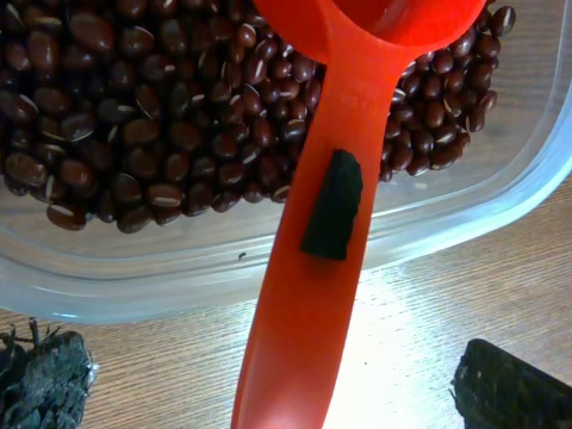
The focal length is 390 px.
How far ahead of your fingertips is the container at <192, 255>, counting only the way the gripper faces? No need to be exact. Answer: 6 centimetres
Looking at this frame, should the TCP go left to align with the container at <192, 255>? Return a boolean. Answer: True
